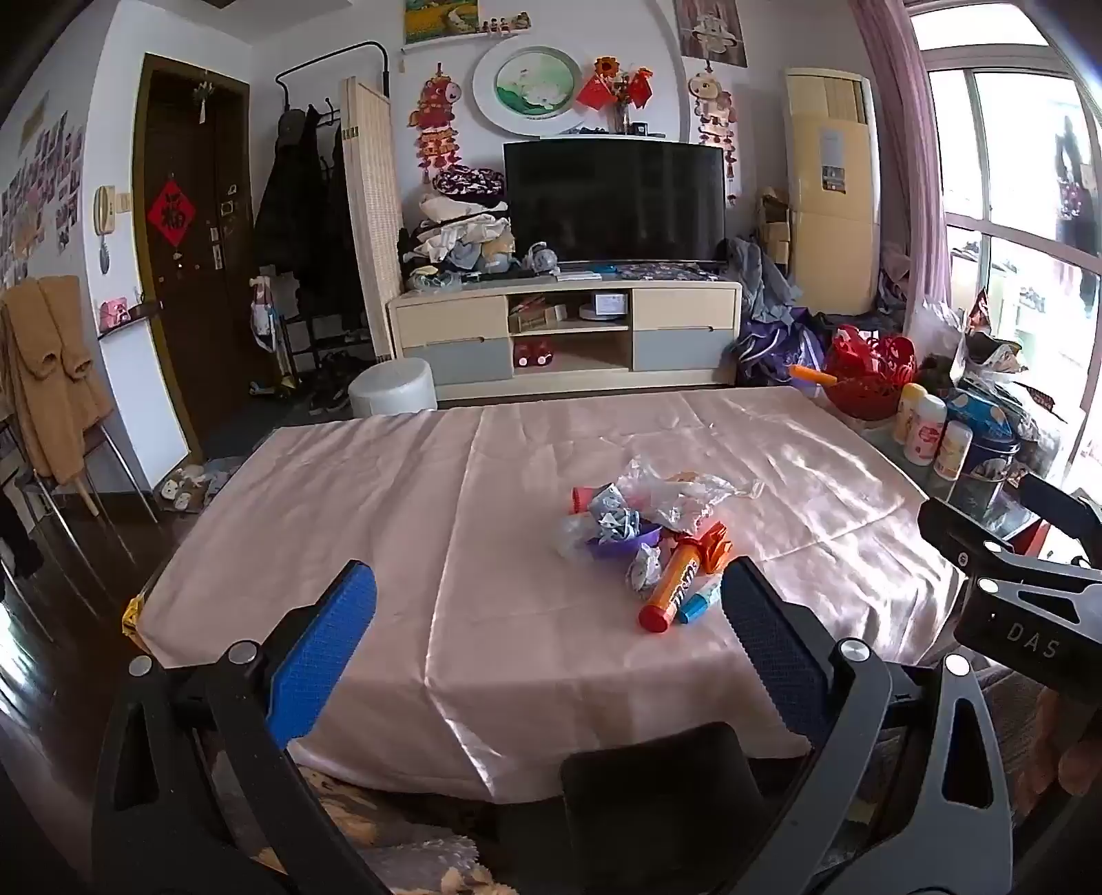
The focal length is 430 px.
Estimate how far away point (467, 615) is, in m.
0.346
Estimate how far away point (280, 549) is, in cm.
42.0
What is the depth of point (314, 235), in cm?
169.3
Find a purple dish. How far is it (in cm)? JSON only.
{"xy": [652, 533], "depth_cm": 36.9}
